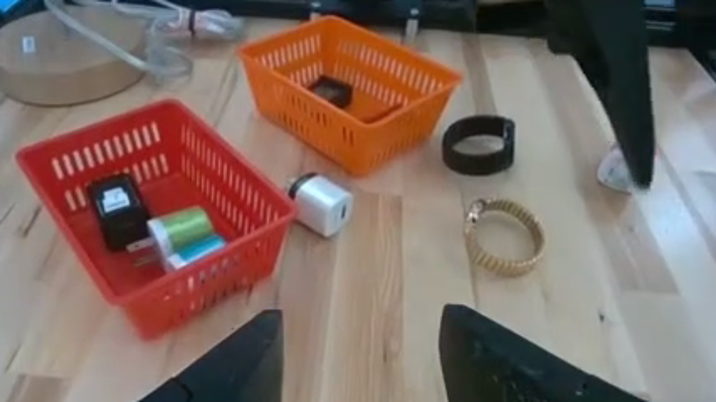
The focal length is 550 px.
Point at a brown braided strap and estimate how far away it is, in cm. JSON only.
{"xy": [506, 268], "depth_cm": 34.8}
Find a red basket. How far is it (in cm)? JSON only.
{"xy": [155, 143], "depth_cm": 38.9}
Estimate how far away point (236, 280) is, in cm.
31.7
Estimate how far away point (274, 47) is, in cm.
46.2
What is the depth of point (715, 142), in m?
0.468
